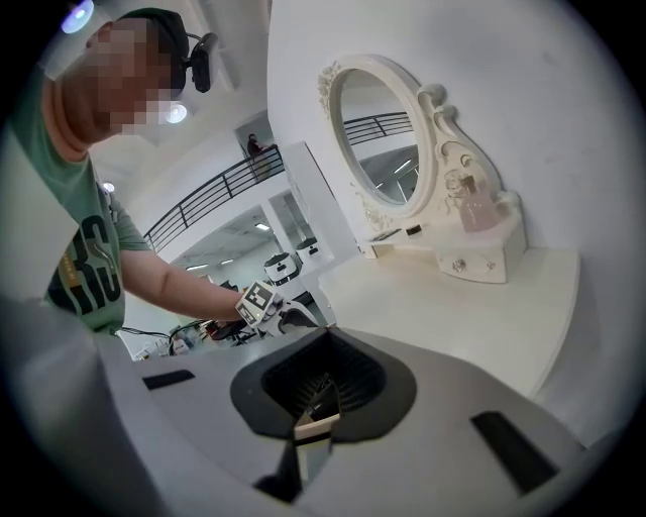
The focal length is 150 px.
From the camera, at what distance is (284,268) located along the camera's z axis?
266.1 cm

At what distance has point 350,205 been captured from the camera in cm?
107.9

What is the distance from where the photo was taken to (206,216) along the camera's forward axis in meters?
3.09

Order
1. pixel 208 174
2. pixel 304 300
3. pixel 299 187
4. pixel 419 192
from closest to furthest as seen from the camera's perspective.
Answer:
pixel 419 192
pixel 299 187
pixel 304 300
pixel 208 174

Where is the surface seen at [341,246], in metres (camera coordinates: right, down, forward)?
(0.141, -0.068, 1.394)

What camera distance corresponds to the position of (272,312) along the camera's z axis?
0.34 m

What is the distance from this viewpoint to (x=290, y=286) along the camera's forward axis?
8.736 ft

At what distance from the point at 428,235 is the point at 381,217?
372 mm

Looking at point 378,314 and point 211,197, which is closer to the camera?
point 378,314

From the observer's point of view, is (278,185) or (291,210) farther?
(291,210)

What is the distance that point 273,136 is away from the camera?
3.30m

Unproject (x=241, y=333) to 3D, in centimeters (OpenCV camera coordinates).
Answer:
(-149.0, 140.2, 230.2)

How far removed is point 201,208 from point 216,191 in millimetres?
592

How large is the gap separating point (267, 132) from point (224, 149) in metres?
1.22

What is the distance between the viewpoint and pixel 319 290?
1.40 metres

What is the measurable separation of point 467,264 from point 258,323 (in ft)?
1.55

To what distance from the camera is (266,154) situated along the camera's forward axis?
3168mm
